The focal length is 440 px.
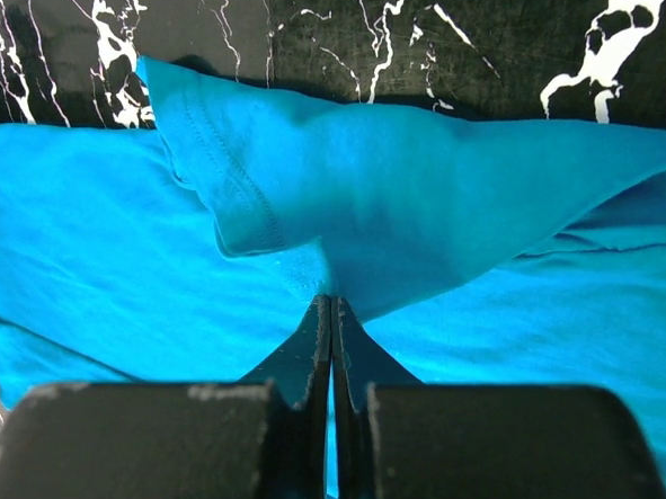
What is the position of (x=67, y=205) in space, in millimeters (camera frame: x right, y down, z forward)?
(-173, -29, 285)

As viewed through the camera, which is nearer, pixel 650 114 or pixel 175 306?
pixel 650 114

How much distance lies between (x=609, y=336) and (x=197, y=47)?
0.20 metres

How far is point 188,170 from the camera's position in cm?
20.5

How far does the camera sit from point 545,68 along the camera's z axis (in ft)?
0.45

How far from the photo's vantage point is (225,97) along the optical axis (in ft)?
0.62

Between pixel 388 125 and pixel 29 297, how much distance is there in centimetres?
36.1

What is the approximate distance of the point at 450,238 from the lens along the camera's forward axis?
16.7 centimetres

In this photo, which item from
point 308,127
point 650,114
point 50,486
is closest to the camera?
point 50,486

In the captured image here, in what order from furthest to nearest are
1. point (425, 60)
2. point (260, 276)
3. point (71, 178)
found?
point (71, 178)
point (260, 276)
point (425, 60)

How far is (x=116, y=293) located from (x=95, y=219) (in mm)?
56

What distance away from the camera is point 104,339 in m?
0.34

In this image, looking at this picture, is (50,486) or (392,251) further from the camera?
(392,251)

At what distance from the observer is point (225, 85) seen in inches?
7.49

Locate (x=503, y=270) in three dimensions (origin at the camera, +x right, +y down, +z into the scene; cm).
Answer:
(6.5, 0.8, 16.8)

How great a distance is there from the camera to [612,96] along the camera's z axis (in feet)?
0.43

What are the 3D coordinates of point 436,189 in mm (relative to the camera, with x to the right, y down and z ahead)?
(38, -22, 162)

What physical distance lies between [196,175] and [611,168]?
164 mm

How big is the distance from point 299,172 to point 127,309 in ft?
0.62

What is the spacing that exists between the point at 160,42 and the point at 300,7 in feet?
0.26

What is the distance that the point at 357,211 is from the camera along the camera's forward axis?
0.592 ft

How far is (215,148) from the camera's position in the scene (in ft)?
0.65

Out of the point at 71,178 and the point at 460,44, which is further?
the point at 71,178
